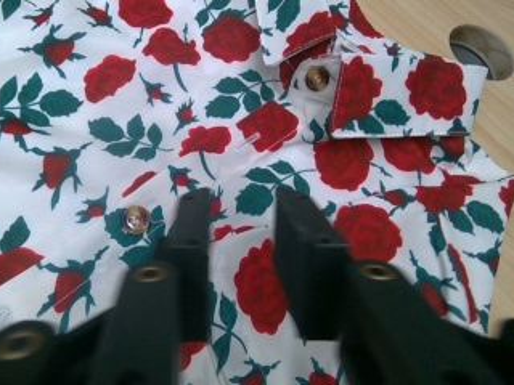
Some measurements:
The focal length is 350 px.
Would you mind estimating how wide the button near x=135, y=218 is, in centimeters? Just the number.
1.2
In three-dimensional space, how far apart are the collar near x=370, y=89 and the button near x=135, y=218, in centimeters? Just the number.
13.3
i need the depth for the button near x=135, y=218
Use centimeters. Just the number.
16.1
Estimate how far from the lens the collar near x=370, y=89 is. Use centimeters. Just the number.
17.7
